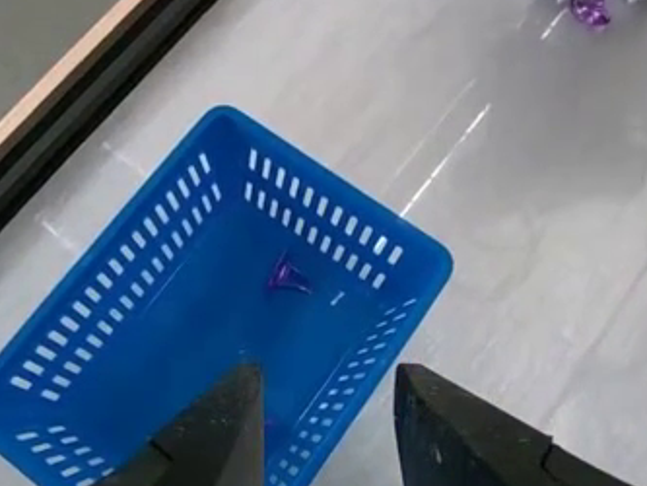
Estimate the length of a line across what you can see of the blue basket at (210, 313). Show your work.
True span ≈ 11.3 cm
Edges: (82, 257), (341, 436)
Apparent span = √((341 − 82)² + (436 − 257)²) = 315 px
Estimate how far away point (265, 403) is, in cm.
27.2
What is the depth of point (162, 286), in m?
0.283
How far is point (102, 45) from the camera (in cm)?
30.8
